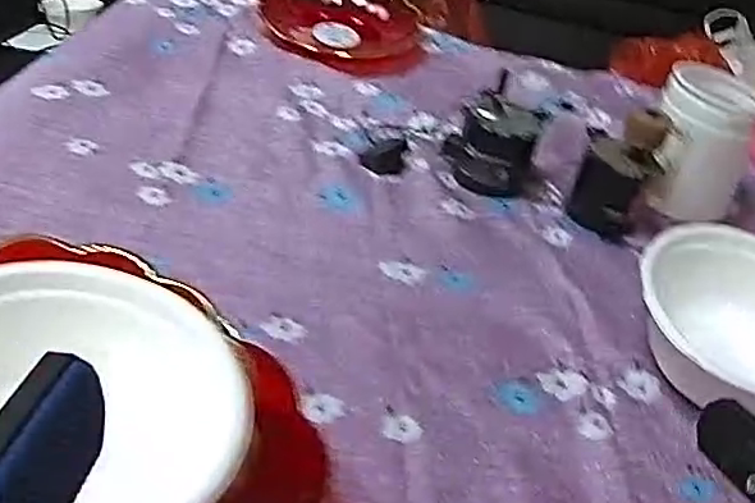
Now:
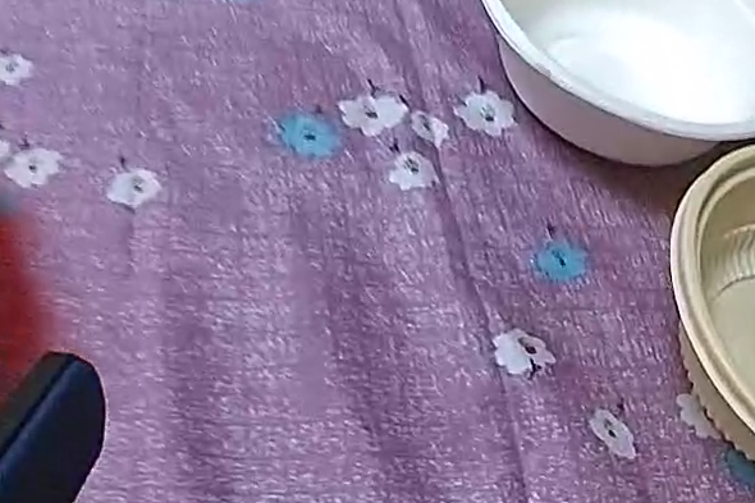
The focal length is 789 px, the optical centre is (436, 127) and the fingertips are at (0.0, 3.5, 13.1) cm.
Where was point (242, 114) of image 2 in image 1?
[470, 379]
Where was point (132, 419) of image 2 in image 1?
out of view
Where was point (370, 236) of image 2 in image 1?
[570, 469]
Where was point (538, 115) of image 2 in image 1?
[677, 388]
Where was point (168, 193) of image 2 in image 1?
[427, 435]
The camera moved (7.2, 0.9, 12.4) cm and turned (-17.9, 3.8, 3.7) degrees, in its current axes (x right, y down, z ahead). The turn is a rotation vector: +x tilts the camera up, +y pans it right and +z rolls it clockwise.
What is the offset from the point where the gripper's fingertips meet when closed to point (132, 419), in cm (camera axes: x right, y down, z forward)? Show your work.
Same point in image 1: out of view, so can't triangulate
Depth ~ 20.5 cm
Right of the camera ~ -8.8 cm
Down from the camera ~ 8.5 cm
From the fingertips = (right, down, depth) - fingertips = (-8.8, 8.5, 20.5) - (0.0, 3.5, 13.1) = (-8.8, 5.0, 7.4) cm
Would closing now pinch that exact spot? no
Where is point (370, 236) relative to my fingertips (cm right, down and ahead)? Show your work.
Same point in image 1: (570, 469)
Lens distortion: too large to triangulate
Depth ~ 27.7 cm
Right of the camera = (x - centre x) * depth / focal length = (370 - 436) * 27.7 / 789 = -2.3 cm
Down from the camera = (y - centre y) * depth / focal length = (236 - 127) * 27.7 / 789 = 3.8 cm
From the fingertips = (right, down, depth) - fingertips = (-2.3, 3.8, 27.7) - (0.0, 3.5, 13.1) = (-2.3, 0.3, 14.6) cm
Would closing now pinch that exact spot? no
